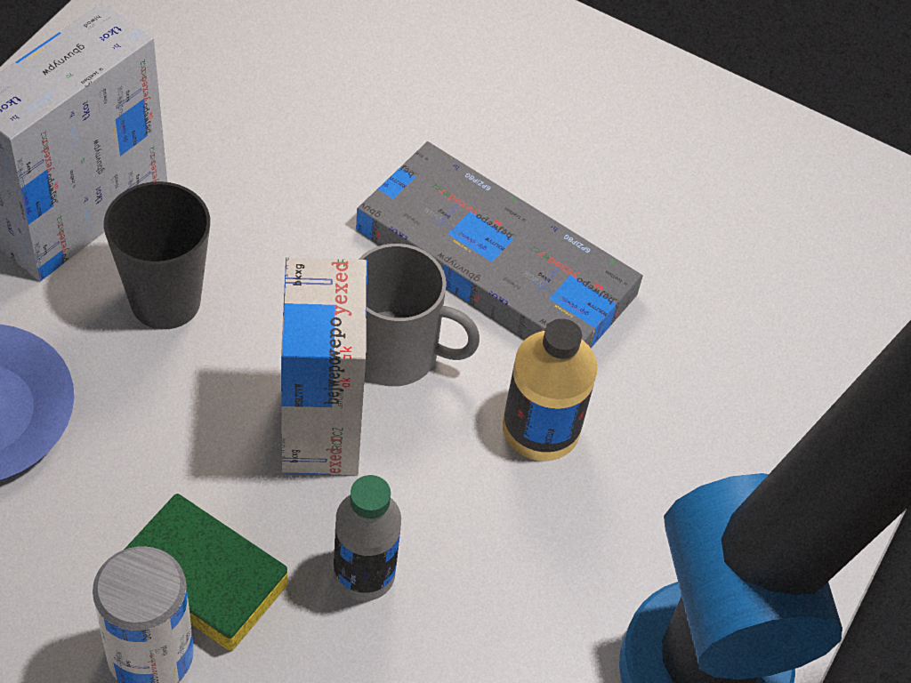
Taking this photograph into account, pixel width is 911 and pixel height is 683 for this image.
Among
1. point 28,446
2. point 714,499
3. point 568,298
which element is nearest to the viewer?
point 714,499

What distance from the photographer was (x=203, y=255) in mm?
1400

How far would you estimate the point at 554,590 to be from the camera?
1350 mm

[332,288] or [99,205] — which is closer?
[332,288]

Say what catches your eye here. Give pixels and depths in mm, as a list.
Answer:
- can (144, 616): 1177 mm
- cup (159, 237): 1457 mm

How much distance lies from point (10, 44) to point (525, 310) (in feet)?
4.631

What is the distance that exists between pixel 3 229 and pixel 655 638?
663 mm

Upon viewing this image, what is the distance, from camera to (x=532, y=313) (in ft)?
4.805

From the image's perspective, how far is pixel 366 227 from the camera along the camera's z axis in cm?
152.8

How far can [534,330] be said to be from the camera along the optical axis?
4.816ft

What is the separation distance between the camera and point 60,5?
2.635m

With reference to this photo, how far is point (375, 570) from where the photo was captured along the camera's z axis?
1289 millimetres

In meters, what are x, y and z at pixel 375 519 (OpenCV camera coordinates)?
(-0.059, 0.133, 1.243)

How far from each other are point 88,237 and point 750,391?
1.995 ft

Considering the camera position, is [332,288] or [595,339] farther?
[595,339]

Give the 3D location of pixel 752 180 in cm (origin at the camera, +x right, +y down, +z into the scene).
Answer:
(28.8, -15.7, 161.6)

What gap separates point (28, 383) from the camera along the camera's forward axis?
141.5 centimetres

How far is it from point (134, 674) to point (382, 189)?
0.513 m
